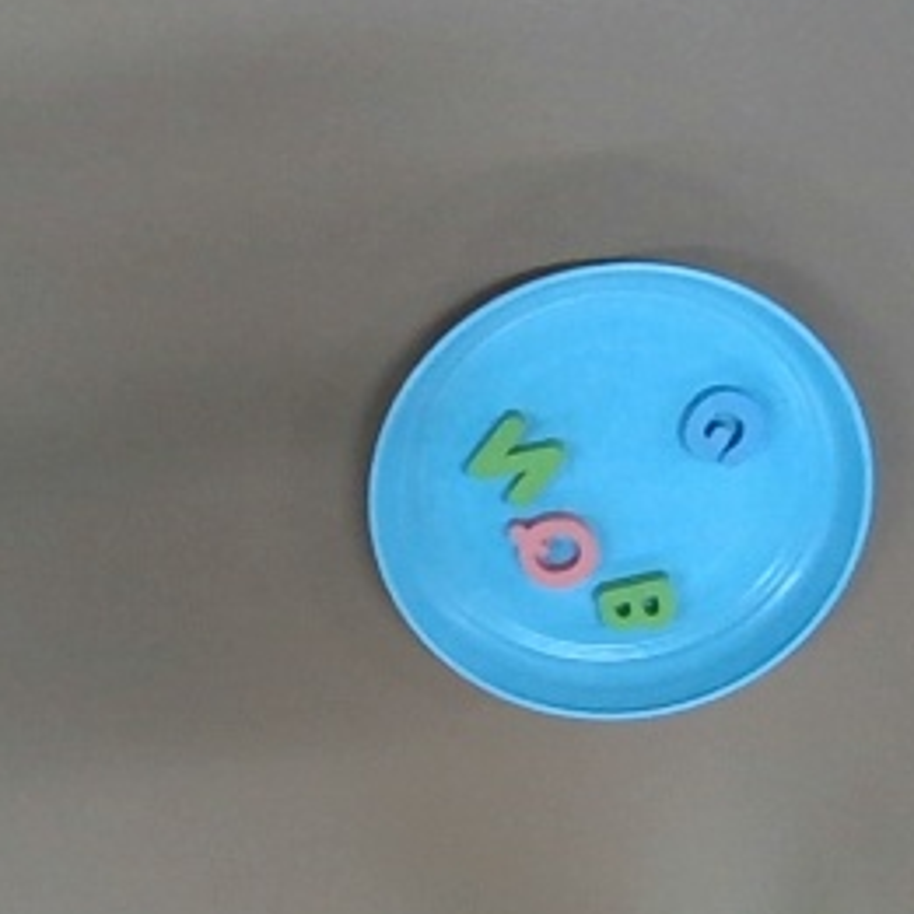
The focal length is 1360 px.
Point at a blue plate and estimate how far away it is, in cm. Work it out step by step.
Location: (625, 471)
Edges: (369, 490), (870, 490)
Apparent span = 870 - 369 = 501 px
Actual span ≈ 19.9 cm
Distance from the camera = focal length * actual span / apparent span = 1360 * 19.9 / 501 = 54.0 cm
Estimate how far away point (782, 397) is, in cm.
53.9
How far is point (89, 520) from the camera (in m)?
0.57
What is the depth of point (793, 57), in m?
0.49
